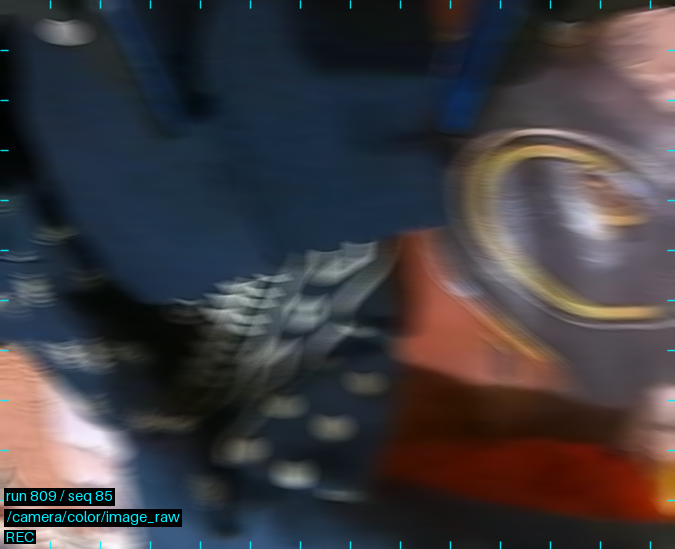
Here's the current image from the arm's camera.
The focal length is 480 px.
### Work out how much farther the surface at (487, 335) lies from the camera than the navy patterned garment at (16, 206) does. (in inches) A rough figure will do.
2

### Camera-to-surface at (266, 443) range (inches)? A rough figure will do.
6

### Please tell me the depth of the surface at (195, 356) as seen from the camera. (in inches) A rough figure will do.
7

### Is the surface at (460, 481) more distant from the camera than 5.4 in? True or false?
true

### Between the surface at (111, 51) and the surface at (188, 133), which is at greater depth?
surface at (188, 133)

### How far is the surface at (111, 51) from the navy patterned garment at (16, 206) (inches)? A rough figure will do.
4

